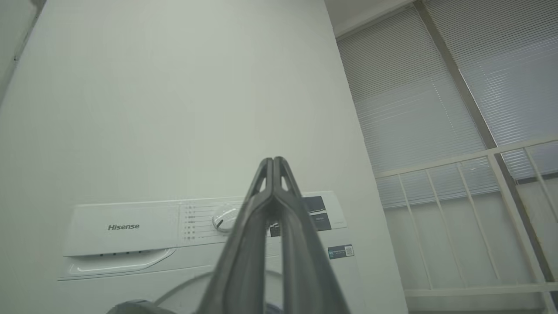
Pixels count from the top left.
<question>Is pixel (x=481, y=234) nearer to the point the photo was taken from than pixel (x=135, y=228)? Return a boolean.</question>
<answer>false</answer>
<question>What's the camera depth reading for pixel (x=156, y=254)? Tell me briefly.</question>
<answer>Somewhere near 0.4 m.</answer>
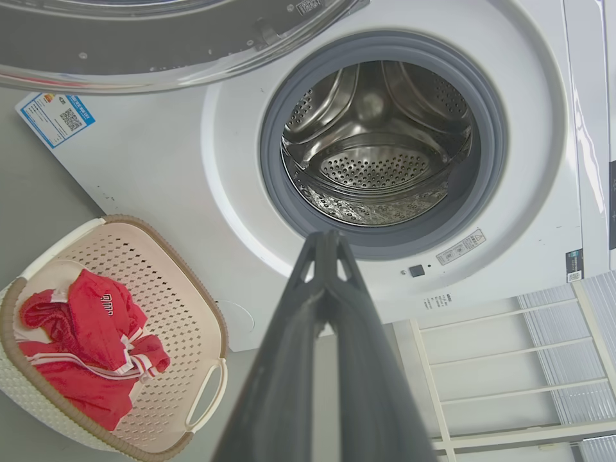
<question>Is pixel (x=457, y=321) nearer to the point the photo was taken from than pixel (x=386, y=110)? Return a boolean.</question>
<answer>false</answer>
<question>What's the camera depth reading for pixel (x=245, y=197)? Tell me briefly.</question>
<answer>Somewhere near 0.5 m.</answer>
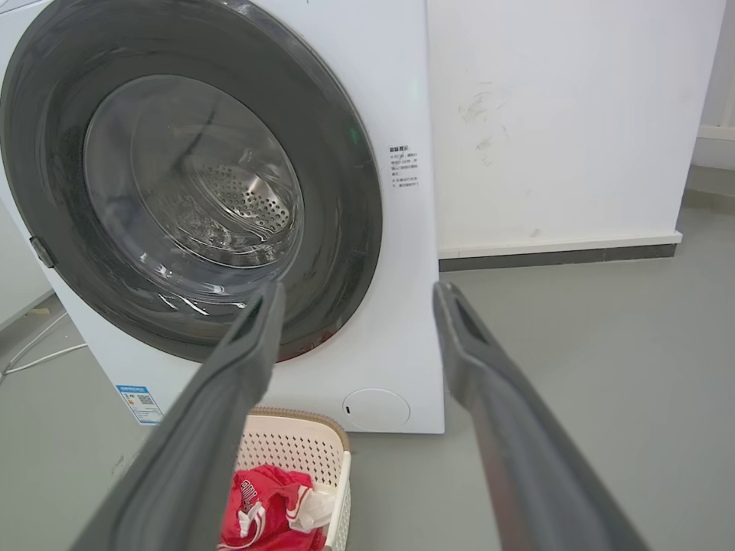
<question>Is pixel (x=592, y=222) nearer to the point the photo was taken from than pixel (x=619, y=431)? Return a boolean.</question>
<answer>false</answer>
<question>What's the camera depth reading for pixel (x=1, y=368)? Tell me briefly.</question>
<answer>Somewhere near 1.0 m.</answer>
